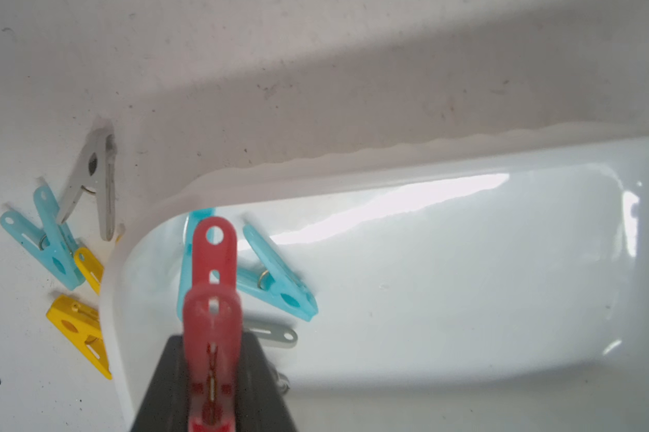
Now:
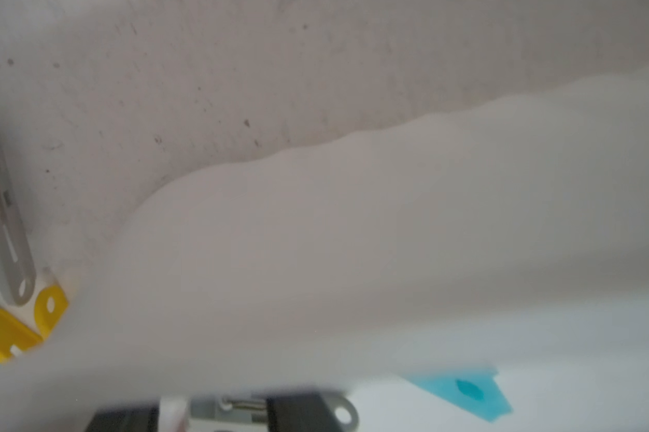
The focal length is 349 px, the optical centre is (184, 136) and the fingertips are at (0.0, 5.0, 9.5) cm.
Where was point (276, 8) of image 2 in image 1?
[264, 97]
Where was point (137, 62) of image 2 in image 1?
[194, 114]
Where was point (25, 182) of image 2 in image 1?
[122, 170]
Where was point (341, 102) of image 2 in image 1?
[293, 144]
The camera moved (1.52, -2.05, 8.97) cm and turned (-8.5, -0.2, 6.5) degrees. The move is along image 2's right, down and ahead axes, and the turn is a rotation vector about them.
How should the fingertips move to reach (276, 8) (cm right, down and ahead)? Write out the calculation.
In image 1: (264, 97)
Lens distortion: small, but non-square pixels can throw off triangulation
Estimated depth: about 8.3 cm
Right of the camera = (x - centre x) * depth / focal length = (276 - 184) * 8.3 / 349 = 2.2 cm
Down from the camera = (y - centre y) * depth / focal length = (8 - 136) * 8.3 / 349 = -3.0 cm
From the fingertips = (right, down, depth) - fingertips = (2.2, -3.0, 8.3) - (0.0, 5.0, 9.5) = (2.2, -8.0, -1.2) cm
Between the fingers? no
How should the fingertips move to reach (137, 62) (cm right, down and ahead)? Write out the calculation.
In image 1: (194, 114)
Lens distortion: small
Corrected for the turn = (194, 114) rotated by (8.5, 0.2, -6.5) degrees = (190, 60)
Shift in x = 190 - 137 = 53 px
Pixels from centre = 190 - 184 = 6 px
Depth = (focal length * move right - pixels from centre * move ahead) / shift = (349 * 1.52 - 6 * 8.97) / 53 = (530.48 - 53.82) / 53 = 476.66 / 53 = 9.0 cm
Right of the camera = (x - centre x) * depth / focal length = (137 - 184) * 9.0 / 349 = -1.2 cm
Down from the camera = (y - centre y) * depth / focal length = (62 - 136) * 9.0 / 349 = -1.9 cm
From the fingertips = (right, down, depth) - fingertips = (-1.2, -1.9, 9.0) - (0.0, 5.0, 9.5) = (-1.2, -6.9, -0.5) cm
Between the fingers? no
